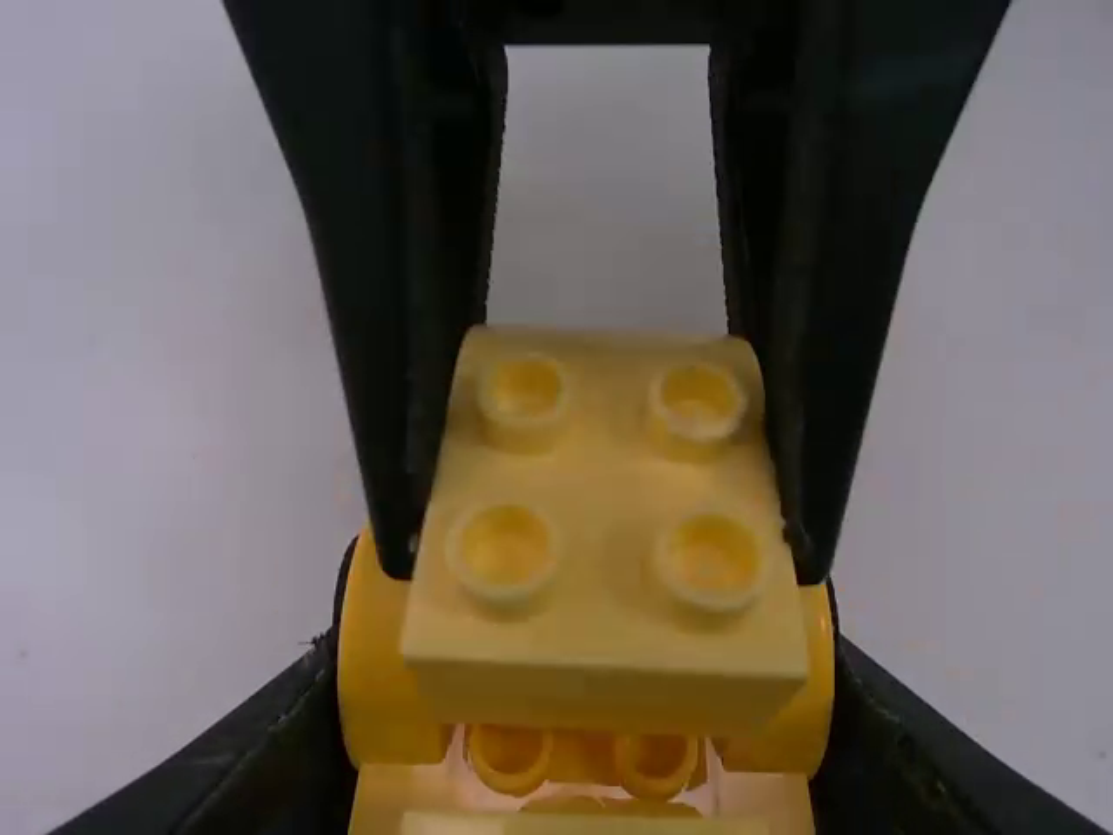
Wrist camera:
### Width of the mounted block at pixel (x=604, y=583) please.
33 mm.

